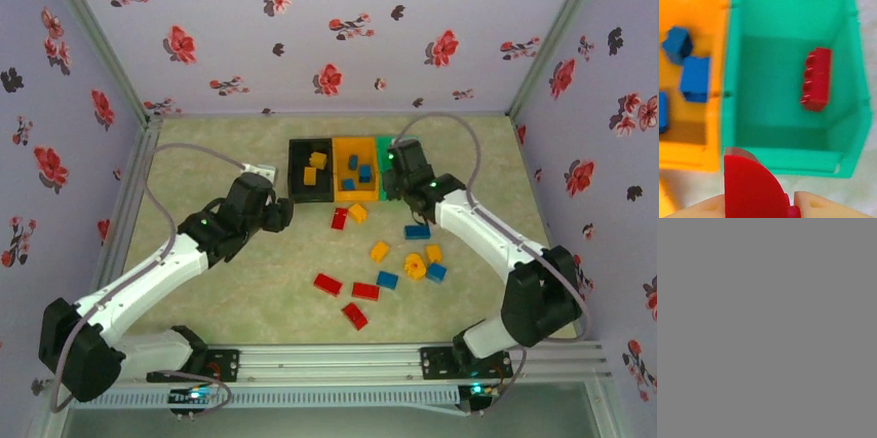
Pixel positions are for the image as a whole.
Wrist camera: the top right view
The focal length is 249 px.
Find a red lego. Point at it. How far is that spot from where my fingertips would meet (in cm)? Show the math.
Where the fingertips would meet: pixel (763, 205), depth: about 9.3 cm
Red lego: pixel (753, 200), depth: about 7.2 cm
Forward = object depth - fingertip depth = 7.2 - 9.3 = -2.1 cm
Right of the fingertips: about -0.3 cm
Down from the fingertips: about -1.0 cm
Straight-line distance = sqrt(forward^2 + right^2 + down^2) = sqrt((-2.1)^2 + (-0.3)^2 + (-1.0)^2) = 2.3 cm
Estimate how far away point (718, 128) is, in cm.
20.1
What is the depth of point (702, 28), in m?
0.295
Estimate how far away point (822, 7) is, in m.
0.257
